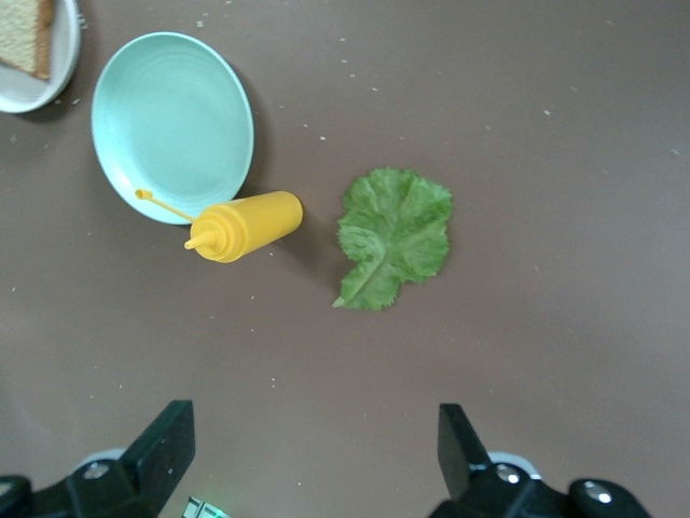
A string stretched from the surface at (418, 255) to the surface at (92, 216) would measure 416 millimeters.
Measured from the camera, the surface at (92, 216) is 530 millimeters away.
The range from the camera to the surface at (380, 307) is 455 millimeters.
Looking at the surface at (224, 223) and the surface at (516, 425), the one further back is the surface at (516, 425).
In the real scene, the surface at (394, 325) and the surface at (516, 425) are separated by 174 millimeters, point to point.
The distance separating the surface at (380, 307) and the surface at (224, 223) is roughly 203 millimeters.
